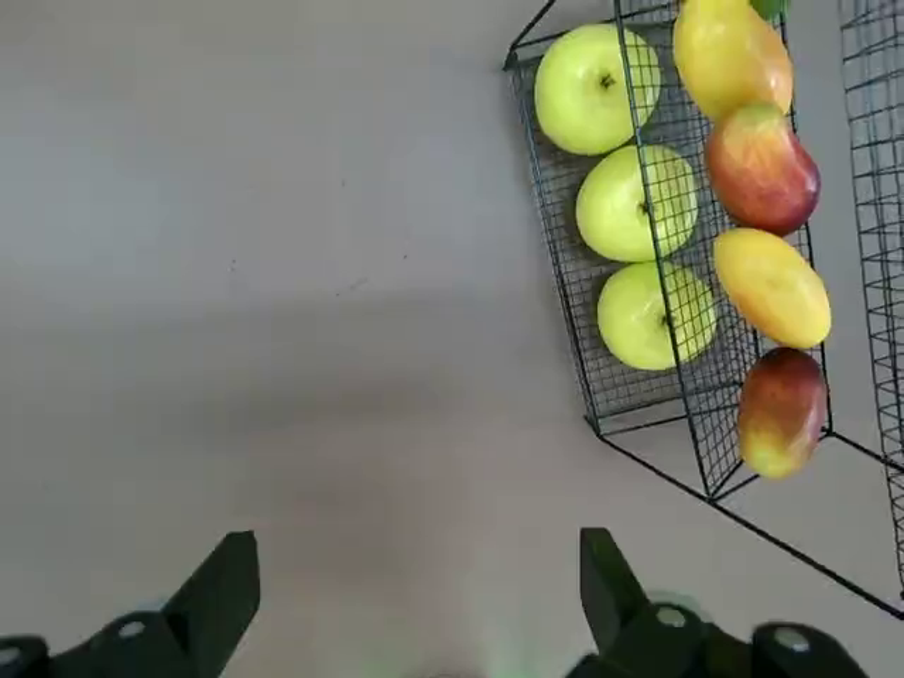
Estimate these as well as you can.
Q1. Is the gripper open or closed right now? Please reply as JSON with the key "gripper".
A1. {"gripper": "open"}

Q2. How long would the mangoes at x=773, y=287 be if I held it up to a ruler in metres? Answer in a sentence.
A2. My estimate is 0.112 m.

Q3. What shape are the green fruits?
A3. The green fruits are round.

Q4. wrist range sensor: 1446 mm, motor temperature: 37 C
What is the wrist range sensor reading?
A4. 1446 mm

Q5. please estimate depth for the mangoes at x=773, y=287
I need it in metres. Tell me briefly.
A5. Depth: 0.386 m.

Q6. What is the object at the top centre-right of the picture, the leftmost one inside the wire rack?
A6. It is a green apple.

